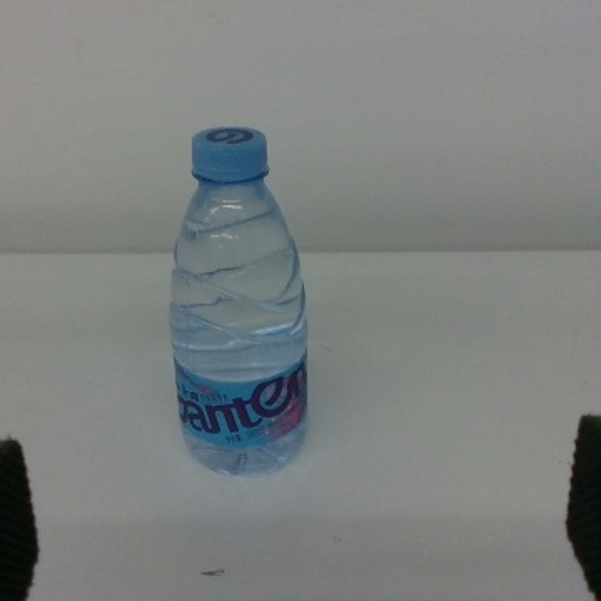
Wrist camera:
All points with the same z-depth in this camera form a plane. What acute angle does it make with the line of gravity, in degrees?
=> 29
